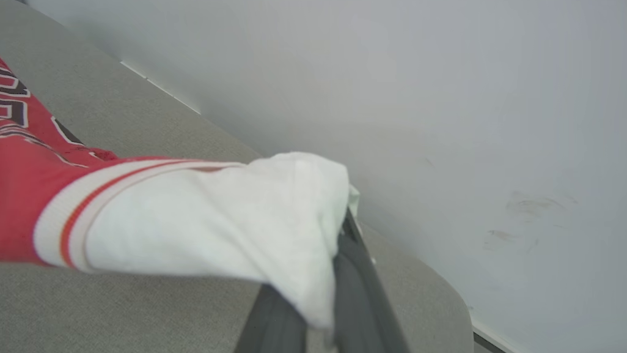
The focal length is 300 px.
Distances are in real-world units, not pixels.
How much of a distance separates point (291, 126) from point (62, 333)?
0.474 meters

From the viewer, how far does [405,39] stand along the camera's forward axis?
0.434 metres

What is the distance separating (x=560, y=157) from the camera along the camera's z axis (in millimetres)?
437

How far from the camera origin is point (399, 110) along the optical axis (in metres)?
0.503

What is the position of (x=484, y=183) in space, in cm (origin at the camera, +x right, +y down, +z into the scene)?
(30.1, 1.2, 51.6)

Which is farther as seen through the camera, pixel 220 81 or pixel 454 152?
pixel 220 81

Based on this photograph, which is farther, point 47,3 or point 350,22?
point 47,3

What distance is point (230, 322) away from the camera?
0.342 m

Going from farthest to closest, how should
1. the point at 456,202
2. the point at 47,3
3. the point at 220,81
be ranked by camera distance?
the point at 47,3, the point at 220,81, the point at 456,202

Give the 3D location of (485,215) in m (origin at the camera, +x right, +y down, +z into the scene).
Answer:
(0.326, 0.073, 0.555)

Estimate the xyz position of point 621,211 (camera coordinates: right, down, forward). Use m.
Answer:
(0.485, 0.055, 0.441)

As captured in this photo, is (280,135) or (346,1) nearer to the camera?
(346,1)

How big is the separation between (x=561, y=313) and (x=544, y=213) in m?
0.304

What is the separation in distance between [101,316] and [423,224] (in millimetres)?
566

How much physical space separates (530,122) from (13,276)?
66.8 cm

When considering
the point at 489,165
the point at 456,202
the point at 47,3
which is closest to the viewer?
the point at 489,165

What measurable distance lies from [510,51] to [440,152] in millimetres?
184

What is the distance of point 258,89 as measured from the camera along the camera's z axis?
605 millimetres

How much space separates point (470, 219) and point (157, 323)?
0.545 meters

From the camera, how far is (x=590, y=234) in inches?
19.15

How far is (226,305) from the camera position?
0.351 meters

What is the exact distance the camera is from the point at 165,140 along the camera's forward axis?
18.43 inches

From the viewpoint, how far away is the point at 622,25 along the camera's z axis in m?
0.321
